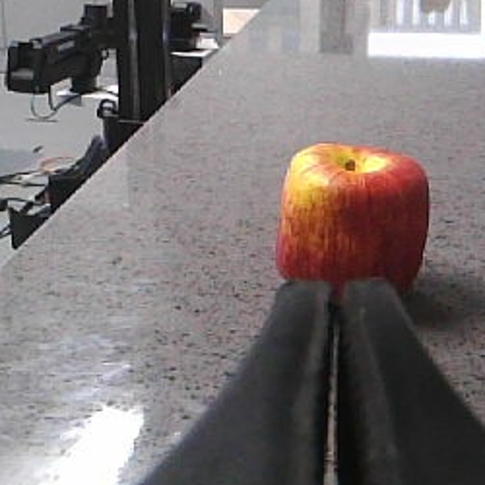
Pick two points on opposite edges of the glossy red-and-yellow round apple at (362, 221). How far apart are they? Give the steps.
Actual size ≈ 6.3 cm
Endpoints: (279, 214), (428, 228)
Size in pixels = √((428 − 279)² + (228 − 214)²) = 150 px
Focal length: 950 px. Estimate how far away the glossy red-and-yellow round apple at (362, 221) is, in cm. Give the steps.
Distance = focal length × actual size ÷ size in pixels = 950 × 6.3 ÷ 150 = 39.9 cm
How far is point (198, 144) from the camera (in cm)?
64.3
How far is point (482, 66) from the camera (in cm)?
87.6
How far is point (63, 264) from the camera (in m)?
0.46
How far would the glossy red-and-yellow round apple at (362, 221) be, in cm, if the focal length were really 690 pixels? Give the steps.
Distance = focal length × actual size ÷ size in pixels = 690 × 6.3 ÷ 150 = 29.0 cm
